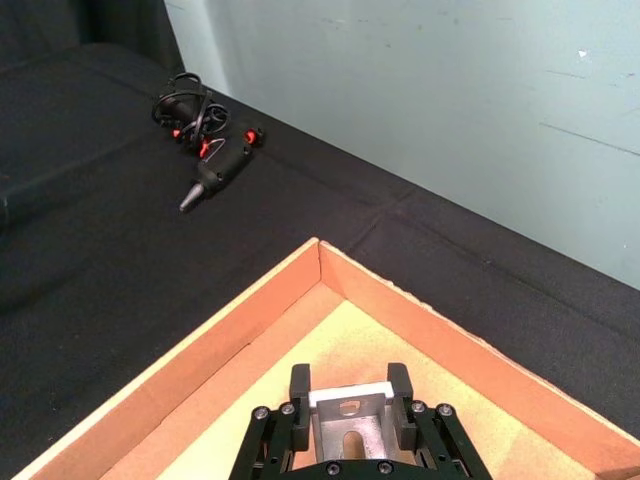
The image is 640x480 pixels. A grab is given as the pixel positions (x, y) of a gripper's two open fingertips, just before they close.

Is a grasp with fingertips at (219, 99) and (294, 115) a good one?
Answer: No

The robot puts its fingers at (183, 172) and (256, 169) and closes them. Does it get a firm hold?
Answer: Yes

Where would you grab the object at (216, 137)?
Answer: [[189, 152], [237, 112]]

